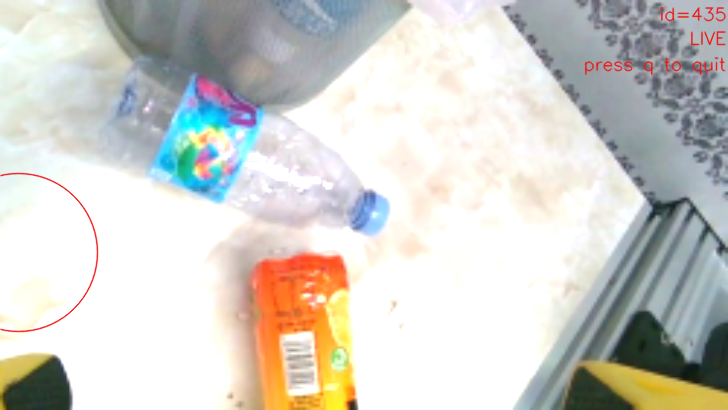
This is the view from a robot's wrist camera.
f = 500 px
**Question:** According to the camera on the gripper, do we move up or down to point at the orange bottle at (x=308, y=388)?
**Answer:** down

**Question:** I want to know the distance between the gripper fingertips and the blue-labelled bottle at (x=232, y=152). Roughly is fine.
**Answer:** 22cm

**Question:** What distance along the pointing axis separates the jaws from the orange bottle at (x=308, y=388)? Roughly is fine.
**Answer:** 13cm

